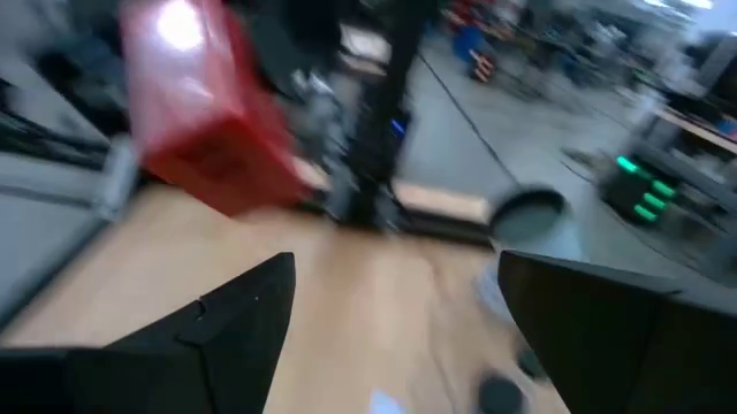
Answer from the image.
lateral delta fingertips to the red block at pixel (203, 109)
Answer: Roughly 0.048 m to the left for the red block at pixel (203, 109).
